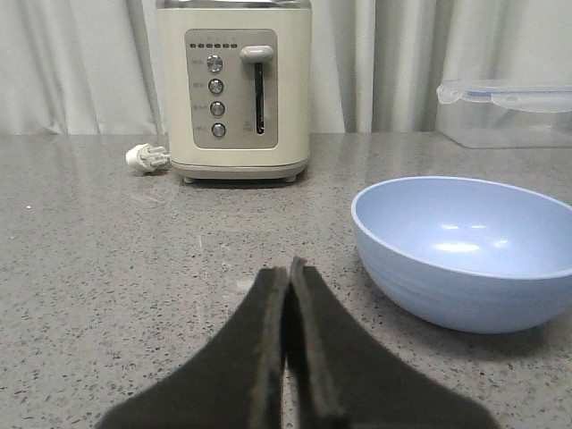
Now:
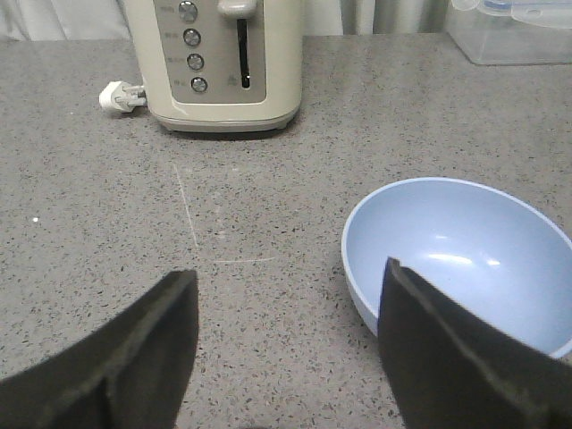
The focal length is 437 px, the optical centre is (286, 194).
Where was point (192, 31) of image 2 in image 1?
[217, 81]
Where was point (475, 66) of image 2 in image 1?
[466, 149]
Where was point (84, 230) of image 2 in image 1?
[97, 241]
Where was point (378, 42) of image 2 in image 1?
[377, 136]
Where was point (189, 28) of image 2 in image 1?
[214, 78]
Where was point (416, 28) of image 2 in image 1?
[410, 129]
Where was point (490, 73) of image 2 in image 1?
[481, 153]
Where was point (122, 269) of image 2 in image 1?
[131, 267]
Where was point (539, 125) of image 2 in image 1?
[533, 182]
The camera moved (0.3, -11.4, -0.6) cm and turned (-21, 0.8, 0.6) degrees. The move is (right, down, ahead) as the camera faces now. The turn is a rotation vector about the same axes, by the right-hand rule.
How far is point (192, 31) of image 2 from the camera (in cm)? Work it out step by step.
In image 1: (217, 81)
Lens distortion: small
Corrected for the turn = (217, 81) rotated by (21, -0.8, -0.6) degrees = (195, -117)
Disparity in y = -117 - 31 = -148 px
Pixels from centre = -117 - 194 = -311 px
Depth = (focal length × move down - pixels from centre × move ahead) / disparity = (437 × (-11.4) - (-311) × (-0.6)) / (-148) = (-4981.8 - 186.6) / (-148) = -5168.4 / (-148) = 34.9 cm
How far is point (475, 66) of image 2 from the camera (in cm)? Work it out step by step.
In image 1: (466, 149)
Lens distortion: small
Corrected for the turn = (466, 149) rotated by (21, -0.8, -0.6) degrees = (478, -29)
Disparity in y = -29 - 66 = -95 px
Pixels from centre = -29 - 194 = -223 px
Depth = (focal length × move down - pixels from centre × move ahead) / disparity = (437 × (-11.4) - (-223) × (-0.6)) / (-95) = (-4981.8 - 133.8) / (-95) = -5115.6 / (-95) = 53.8 cm
